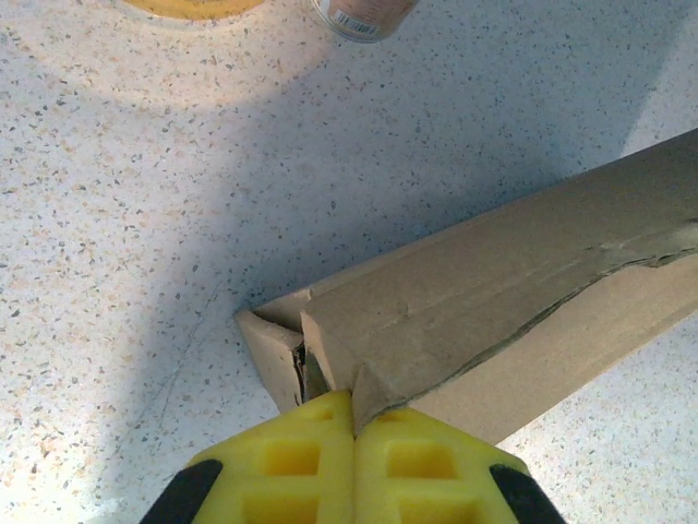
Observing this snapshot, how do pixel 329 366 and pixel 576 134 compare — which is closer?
pixel 329 366

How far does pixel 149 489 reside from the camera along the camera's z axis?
240 millimetres

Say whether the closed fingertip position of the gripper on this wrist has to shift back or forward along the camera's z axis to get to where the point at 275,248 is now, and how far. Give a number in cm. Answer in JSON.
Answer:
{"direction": "forward", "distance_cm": 17.4}

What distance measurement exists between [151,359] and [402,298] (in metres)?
0.20

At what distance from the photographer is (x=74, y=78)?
0.23 meters

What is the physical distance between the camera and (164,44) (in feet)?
0.81

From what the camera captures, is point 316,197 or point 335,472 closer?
point 335,472

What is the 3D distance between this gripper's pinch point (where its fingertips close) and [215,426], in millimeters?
191

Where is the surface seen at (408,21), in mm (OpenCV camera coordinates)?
(43, -171, 301)

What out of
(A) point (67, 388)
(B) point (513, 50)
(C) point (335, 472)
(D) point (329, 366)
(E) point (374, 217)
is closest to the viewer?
(C) point (335, 472)

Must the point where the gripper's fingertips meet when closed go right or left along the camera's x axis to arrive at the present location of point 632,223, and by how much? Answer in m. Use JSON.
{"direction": "right", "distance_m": 0.083}

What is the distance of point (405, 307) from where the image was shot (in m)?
0.09

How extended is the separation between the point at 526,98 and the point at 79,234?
0.33 meters

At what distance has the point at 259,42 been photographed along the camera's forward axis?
0.27 m

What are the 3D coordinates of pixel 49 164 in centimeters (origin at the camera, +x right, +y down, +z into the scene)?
(-16.1, -5.2, 22.6)

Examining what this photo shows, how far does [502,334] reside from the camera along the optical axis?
8.8 centimetres

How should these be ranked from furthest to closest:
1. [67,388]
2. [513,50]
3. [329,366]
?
[513,50] > [67,388] > [329,366]

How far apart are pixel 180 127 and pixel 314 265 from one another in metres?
0.12

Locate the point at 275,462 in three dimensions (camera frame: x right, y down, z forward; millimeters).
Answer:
(-12, 34, 72)

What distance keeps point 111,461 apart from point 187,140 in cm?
18.7

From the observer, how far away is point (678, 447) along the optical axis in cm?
39.3

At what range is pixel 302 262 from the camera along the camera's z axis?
27.3 centimetres

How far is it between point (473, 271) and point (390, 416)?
43 millimetres

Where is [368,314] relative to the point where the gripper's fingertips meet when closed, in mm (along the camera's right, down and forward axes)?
(3, -23, 0)

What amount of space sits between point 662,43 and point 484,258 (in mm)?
435

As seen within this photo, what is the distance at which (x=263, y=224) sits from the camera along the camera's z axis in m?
0.27

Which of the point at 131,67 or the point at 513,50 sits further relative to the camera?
the point at 513,50
